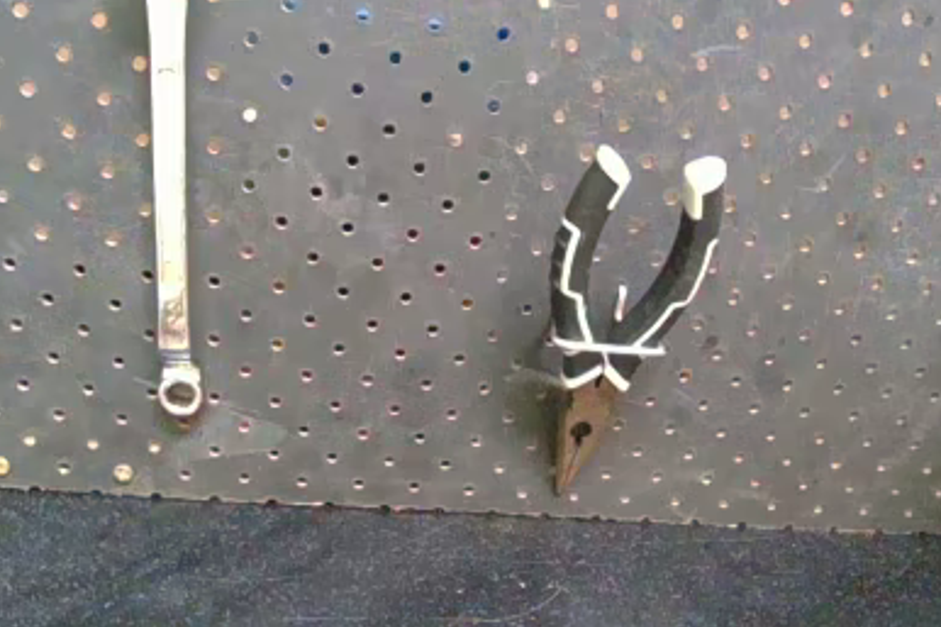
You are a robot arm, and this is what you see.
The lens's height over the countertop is 23.0 centimeters.
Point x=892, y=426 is 6.0 centimeters above the countertop.
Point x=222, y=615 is 0.0 centimeters above the countertop.
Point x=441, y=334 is 8.8 centimeters above the countertop.
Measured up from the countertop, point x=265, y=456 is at 2.4 centimeters.
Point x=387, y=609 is 0.0 centimeters above the countertop.
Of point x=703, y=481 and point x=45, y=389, point x=703, y=481 is lower.
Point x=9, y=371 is 5.7 centimeters above the countertop.
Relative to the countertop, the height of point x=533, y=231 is 13.5 centimeters.
